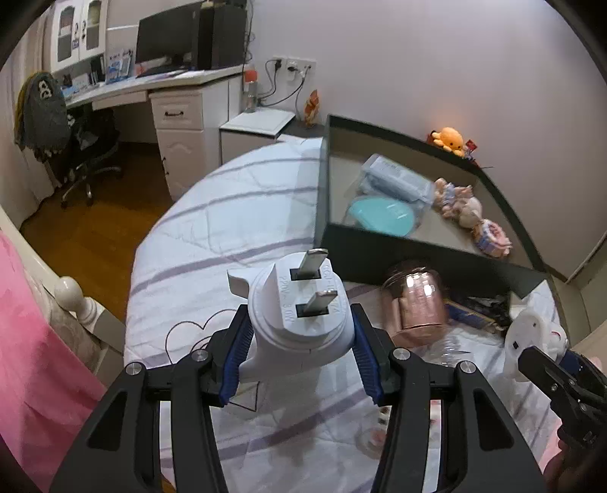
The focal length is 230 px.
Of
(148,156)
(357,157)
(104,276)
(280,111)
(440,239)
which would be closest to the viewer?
(440,239)

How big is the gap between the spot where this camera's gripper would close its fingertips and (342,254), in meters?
0.050

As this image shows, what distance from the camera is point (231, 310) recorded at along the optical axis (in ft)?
0.481

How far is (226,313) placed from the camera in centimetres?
14.4

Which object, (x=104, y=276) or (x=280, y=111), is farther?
(x=280, y=111)

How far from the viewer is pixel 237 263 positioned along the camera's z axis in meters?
0.172

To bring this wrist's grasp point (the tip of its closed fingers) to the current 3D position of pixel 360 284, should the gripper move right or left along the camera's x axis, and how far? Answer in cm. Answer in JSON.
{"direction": "right", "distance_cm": 4.9}

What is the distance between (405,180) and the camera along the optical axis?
235 millimetres

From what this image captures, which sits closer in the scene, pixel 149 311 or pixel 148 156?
pixel 149 311

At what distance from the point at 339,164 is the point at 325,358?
269mm

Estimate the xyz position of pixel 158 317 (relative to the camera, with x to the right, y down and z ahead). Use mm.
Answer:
(-94, 46, 133)

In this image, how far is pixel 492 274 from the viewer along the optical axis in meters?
0.154

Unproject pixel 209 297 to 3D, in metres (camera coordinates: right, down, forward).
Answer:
(-0.060, 0.033, 0.149)

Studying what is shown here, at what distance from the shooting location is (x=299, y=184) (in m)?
0.251

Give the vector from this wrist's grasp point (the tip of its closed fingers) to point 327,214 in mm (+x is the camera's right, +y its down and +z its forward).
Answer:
(19, -57, 14)

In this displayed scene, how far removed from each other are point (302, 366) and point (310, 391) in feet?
0.151

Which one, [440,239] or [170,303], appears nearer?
[170,303]

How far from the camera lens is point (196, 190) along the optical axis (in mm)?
225

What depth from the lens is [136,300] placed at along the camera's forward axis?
0.140 metres

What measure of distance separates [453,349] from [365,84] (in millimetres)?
1342

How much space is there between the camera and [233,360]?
0.257 feet

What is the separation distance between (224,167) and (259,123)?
97.8 centimetres

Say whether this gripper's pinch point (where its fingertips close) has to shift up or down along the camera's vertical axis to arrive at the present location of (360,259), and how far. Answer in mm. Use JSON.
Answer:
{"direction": "up", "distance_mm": 28}

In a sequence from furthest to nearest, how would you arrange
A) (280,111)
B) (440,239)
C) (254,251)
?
(280,111) > (440,239) > (254,251)

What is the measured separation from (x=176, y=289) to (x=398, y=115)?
55.23 inches

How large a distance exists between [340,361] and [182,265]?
0.431ft

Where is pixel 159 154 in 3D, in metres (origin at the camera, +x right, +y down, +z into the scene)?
(-1.133, -0.779, 1.552)
